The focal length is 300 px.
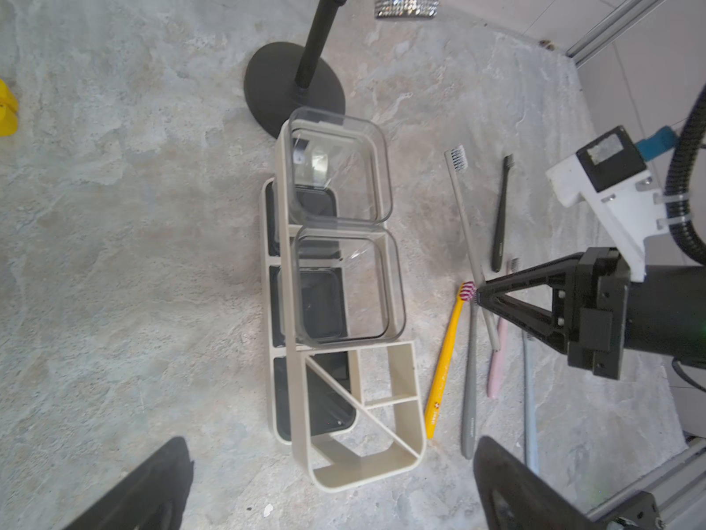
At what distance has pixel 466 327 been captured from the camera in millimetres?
368

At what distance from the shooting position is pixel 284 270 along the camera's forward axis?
0.198 meters

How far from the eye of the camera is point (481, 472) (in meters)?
0.089

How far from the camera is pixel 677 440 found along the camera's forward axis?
505mm

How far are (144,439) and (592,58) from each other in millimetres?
939

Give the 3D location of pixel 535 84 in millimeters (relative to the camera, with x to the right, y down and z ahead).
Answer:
(321, -300, 564)

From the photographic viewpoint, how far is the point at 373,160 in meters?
0.233

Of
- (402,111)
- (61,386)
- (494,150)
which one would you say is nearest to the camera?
(61,386)

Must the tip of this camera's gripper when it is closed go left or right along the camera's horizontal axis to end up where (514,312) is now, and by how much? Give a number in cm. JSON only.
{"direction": "right", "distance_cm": 14.7}

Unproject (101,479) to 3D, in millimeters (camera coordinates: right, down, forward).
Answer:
(-178, 141, 191)

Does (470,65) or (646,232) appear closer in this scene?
(646,232)

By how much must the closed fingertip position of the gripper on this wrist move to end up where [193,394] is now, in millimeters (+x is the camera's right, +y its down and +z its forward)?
(-122, 43, 134)

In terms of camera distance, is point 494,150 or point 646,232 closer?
point 646,232

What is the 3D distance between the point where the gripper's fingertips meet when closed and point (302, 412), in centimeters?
7.9

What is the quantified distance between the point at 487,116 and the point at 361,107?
22.7 cm

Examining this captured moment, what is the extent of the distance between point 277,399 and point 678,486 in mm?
614

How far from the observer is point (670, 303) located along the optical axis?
203 millimetres

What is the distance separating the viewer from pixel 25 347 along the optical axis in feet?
0.619

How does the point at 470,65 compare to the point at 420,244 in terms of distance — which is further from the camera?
the point at 470,65

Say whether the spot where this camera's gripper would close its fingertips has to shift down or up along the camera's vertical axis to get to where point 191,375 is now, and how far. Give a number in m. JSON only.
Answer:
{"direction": "down", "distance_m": 0.029}

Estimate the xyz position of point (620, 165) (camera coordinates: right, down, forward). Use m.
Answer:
(0.178, -0.062, 0.214)

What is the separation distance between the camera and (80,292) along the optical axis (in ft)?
0.686

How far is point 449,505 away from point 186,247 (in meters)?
0.353

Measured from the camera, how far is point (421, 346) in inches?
13.07

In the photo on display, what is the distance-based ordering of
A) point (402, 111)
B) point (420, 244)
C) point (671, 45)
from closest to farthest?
point (420, 244) < point (402, 111) < point (671, 45)

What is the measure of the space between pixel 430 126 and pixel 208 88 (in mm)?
278

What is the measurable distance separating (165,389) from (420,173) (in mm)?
350
